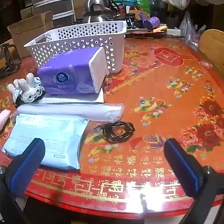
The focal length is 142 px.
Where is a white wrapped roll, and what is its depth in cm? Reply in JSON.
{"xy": [72, 111], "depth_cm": 25.1}
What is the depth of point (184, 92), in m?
0.308
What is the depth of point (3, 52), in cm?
44.3
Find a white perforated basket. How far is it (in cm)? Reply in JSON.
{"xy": [69, 41], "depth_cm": 32.4}
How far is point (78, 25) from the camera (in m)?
0.482
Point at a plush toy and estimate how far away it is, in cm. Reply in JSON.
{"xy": [28, 91], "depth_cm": 28.0}
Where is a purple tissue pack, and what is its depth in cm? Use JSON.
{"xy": [72, 76], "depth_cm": 24.5}
